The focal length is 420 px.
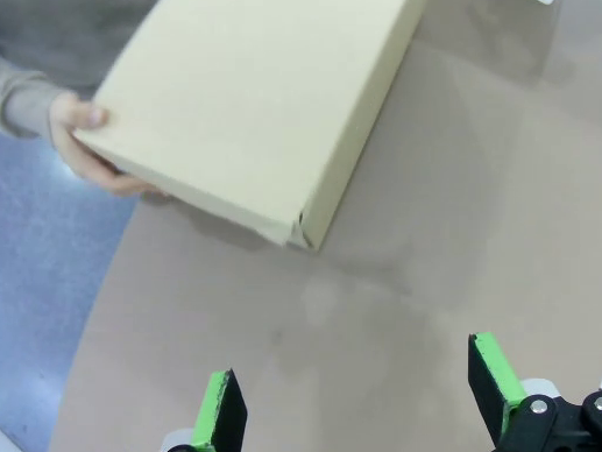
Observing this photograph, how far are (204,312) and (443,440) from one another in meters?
0.303

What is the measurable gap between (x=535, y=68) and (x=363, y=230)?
313 millimetres

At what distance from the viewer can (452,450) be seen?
39.5 centimetres

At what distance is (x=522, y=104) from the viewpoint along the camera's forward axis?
1.488ft

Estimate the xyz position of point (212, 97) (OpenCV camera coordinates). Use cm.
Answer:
(-6.9, -10.0, 31.3)

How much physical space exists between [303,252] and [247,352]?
5.00 inches

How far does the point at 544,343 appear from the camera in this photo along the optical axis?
400 millimetres

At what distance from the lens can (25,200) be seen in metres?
1.534

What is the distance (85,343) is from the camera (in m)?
0.479

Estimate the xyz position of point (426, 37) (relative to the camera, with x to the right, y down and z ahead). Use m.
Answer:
(0.157, -0.243, 0.487)

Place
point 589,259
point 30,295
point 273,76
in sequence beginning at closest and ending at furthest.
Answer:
point 273,76 → point 589,259 → point 30,295

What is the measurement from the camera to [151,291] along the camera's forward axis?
476 mm

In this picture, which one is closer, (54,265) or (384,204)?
(384,204)

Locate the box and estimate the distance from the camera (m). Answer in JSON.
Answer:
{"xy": [262, 70], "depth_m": 0.315}

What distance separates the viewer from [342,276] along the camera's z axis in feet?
1.469

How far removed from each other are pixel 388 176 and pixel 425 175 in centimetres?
4.2

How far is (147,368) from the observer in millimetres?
461

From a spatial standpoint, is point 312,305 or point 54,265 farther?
point 54,265
